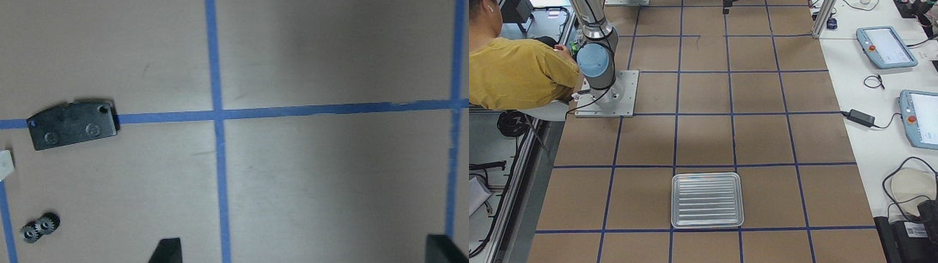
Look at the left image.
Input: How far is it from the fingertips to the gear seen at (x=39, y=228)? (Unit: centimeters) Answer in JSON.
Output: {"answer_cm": 35.7}
